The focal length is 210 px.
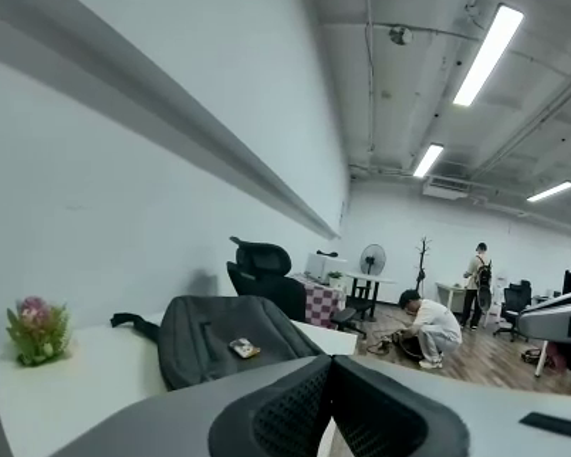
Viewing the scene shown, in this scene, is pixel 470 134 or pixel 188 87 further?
pixel 470 134

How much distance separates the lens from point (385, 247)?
4.409 m

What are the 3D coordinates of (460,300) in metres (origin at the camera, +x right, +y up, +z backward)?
(3.591, -1.449, -3.341)

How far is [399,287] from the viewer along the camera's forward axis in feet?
13.541

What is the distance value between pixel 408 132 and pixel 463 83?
1.792 m

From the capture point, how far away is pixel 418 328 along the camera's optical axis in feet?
5.772

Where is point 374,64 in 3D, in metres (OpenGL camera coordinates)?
(0.948, 1.979, -2.090)

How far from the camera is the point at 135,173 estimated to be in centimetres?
68.8

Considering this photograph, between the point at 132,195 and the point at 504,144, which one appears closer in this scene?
the point at 132,195

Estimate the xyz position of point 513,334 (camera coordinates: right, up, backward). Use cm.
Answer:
(386.4, -177.8, -212.5)

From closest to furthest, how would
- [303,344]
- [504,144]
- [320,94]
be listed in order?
[303,344], [320,94], [504,144]

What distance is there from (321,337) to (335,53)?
266.4cm

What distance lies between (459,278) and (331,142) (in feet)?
13.458

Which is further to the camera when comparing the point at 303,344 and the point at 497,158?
the point at 497,158

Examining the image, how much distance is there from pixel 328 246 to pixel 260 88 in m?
3.530

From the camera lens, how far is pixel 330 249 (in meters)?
4.413

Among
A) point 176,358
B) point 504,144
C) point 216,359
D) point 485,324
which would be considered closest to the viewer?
point 176,358

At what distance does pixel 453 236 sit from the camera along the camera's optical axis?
3954 mm

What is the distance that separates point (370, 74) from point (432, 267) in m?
4.027

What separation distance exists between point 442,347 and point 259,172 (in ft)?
7.747

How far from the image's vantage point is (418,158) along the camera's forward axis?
3549 mm

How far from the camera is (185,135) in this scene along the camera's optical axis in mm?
858

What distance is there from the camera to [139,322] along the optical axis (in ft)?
1.645
